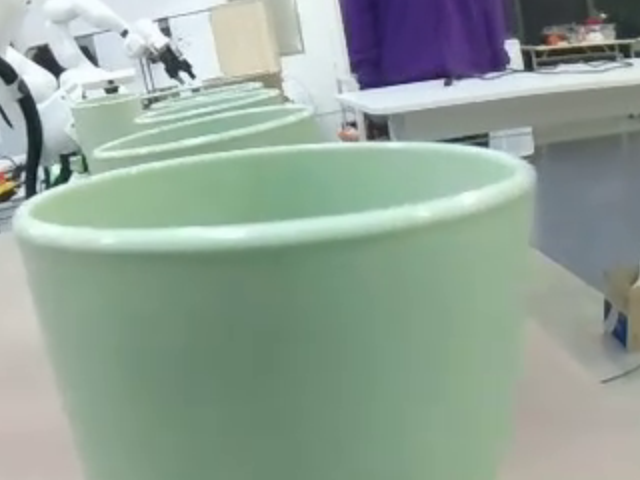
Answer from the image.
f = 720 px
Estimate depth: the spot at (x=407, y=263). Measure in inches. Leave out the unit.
2.8
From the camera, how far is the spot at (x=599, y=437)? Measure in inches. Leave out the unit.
11.8
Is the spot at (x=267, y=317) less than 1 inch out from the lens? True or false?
False.
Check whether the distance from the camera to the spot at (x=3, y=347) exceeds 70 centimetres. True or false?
False.
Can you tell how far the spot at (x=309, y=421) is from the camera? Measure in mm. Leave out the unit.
73
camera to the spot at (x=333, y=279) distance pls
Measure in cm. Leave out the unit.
6.8
